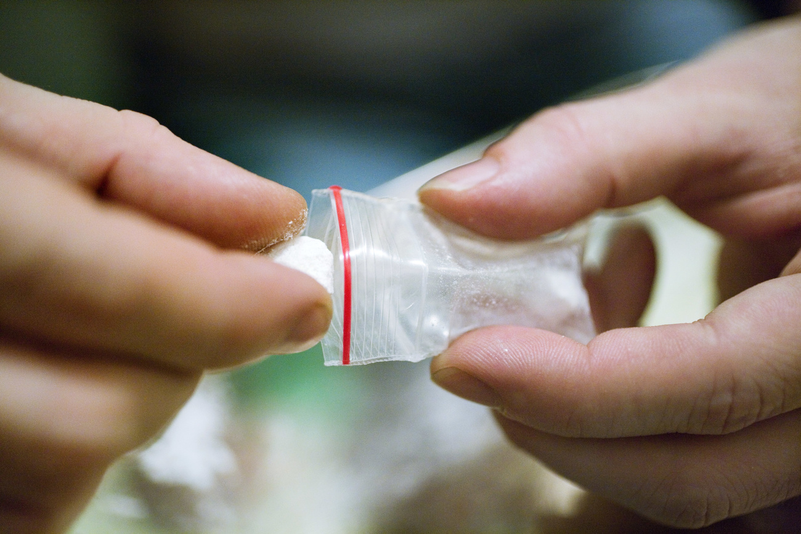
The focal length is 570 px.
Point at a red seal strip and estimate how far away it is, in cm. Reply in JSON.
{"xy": [346, 272], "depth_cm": 11.3}
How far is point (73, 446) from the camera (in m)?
0.084
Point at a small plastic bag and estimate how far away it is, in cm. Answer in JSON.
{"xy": [437, 280], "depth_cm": 12.5}
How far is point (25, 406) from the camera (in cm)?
8.1
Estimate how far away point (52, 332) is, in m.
0.082
